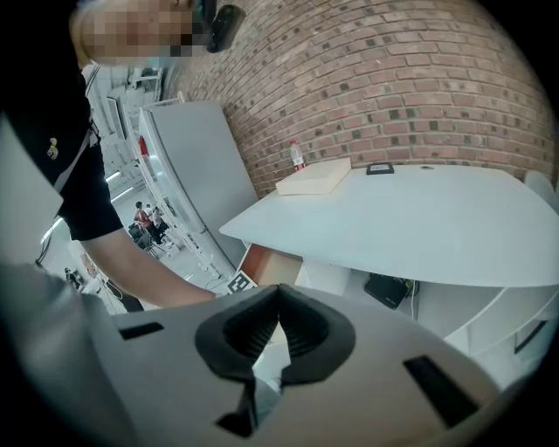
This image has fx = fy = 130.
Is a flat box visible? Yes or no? Yes
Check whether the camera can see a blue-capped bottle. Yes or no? No
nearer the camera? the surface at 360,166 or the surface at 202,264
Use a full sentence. Between the surface at 360,166 and the surface at 202,264, the one closer to the camera is the surface at 360,166.
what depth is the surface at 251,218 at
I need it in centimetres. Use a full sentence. Judging by eye, the surface at 251,218 is 50.2 cm from the camera.
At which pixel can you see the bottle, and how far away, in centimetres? 296,156, 70.4 cm
